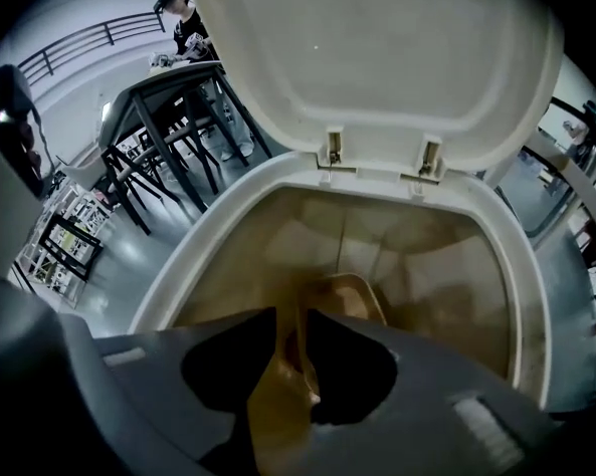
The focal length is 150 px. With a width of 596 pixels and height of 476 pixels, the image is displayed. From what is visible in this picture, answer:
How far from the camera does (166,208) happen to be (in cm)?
103.7

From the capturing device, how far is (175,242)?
2.479ft

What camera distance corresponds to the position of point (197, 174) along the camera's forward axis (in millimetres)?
1234

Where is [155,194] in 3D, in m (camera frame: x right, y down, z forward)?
(-1.543, -0.469, 1.224)

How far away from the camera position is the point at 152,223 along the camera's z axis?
0.96m

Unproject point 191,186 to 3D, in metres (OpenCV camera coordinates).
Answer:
(-0.510, -0.248, 0.612)

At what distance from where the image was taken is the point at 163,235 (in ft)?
2.71

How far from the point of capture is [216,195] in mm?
920

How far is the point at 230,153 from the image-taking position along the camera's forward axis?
4.173ft

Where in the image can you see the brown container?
(357, 296)

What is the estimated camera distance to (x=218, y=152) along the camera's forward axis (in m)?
1.42
